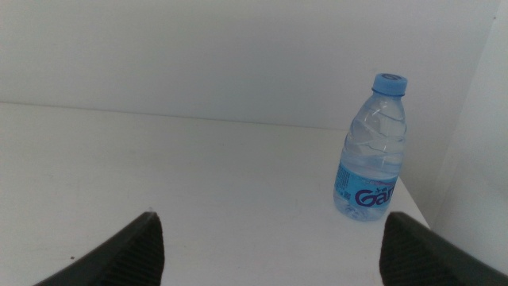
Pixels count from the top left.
If told to leave out the narrower object, which of the bottle @ (375, 142) or the blue cap @ (390, 83) would you keep? Return JSON. -> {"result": "the bottle"}
Scanned at equal distance, which of the bottle @ (375, 142) or the blue cap @ (390, 83) would fill fewer pixels of a time-of-flight sensor's image? Return JSON. -> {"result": "the blue cap"}
If the arm reached for the image centre instead of the bottle @ (375, 142), which way would it be off from the bottle @ (375, 142), left or right? Return JSON. -> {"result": "left"}
Suppose another picture is butted against this photo's left edge. Is the bottle @ (375, 142) nearer that shared border than the opposite edge? Return JSON. -> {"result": "no"}
